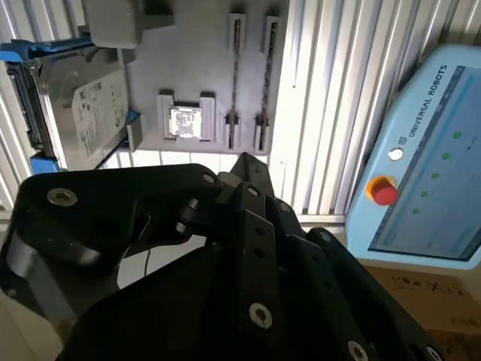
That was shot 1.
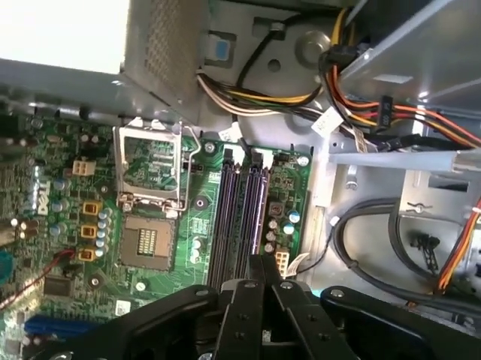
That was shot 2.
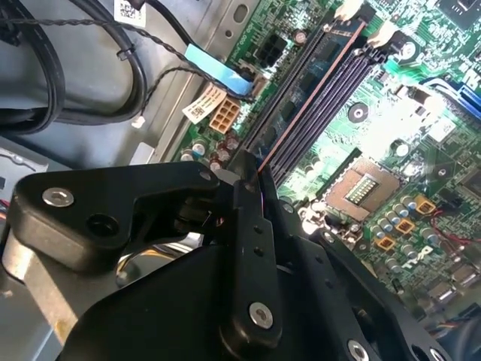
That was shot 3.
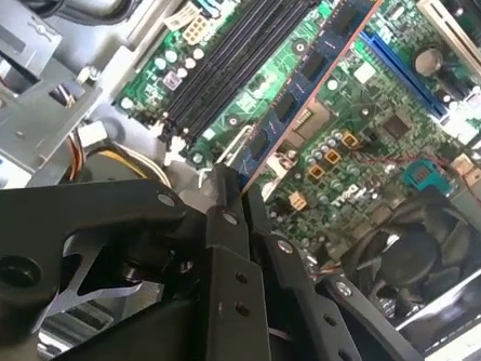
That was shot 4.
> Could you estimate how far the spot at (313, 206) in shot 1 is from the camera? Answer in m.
0.432
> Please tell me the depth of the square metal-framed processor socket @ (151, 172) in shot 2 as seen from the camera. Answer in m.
0.228
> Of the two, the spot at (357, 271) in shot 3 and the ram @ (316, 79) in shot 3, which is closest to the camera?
spot at (357, 271) in shot 3
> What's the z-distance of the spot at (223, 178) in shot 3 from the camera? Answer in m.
0.126
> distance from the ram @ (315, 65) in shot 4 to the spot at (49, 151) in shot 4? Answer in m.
0.144
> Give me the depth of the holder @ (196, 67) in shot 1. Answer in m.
0.325
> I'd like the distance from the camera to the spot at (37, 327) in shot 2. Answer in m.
0.228
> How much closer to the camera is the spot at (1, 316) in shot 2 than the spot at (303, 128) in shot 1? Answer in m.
0.134
